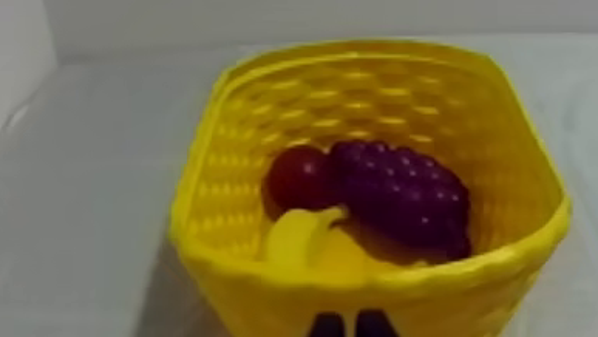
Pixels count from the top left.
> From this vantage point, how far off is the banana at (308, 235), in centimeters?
approximately 36.8 cm
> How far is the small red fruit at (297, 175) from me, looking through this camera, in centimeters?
approximately 40.3 cm
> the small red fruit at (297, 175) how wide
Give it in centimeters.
approximately 4.4 cm
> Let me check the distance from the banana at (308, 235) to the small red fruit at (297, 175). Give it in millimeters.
approximately 52 mm
